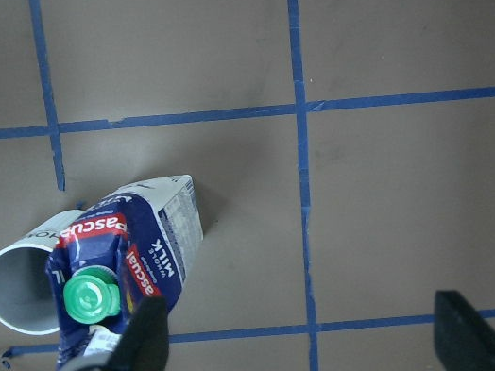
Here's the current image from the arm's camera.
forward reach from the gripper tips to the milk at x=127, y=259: 11.1 cm
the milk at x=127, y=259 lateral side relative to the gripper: left
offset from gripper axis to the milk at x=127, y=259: 9.8 cm to the left and 2.6 cm down
